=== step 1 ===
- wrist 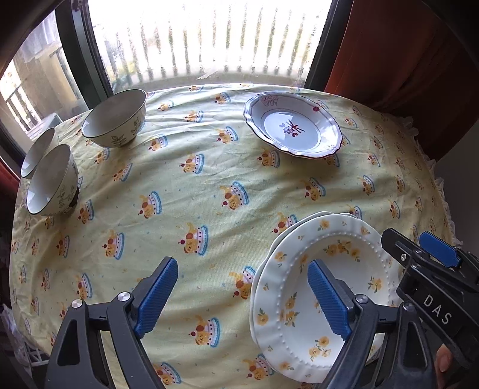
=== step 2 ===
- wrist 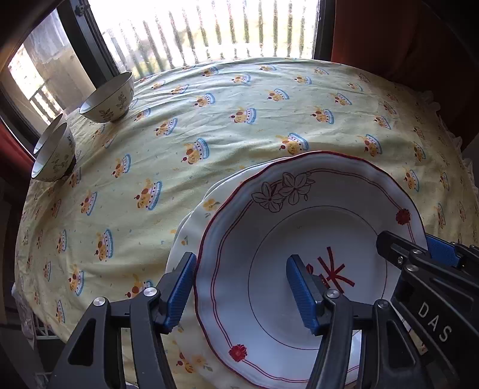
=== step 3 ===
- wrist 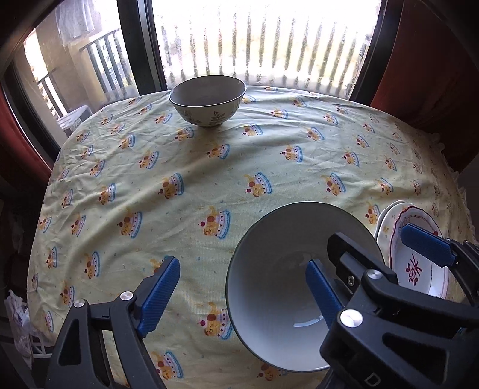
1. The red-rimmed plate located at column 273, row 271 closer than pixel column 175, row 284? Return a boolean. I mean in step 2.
False
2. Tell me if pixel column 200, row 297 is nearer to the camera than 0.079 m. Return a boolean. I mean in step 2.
False
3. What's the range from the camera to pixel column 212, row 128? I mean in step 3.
0.304 m.
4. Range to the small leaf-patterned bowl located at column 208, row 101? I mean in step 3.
0.295 m.
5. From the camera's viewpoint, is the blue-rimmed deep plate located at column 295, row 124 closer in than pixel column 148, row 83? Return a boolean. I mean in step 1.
True
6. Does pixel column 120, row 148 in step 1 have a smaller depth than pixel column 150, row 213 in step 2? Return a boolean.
False
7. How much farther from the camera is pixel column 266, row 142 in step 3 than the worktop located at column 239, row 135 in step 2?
0.065 m.
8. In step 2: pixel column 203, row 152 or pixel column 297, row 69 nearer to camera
Pixel column 203, row 152.
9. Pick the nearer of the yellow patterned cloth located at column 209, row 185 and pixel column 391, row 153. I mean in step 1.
The yellow patterned cloth located at column 209, row 185.
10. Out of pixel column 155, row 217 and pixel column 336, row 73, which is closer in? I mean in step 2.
Pixel column 155, row 217.
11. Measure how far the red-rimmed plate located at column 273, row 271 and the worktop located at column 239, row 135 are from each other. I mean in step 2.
0.171 m.
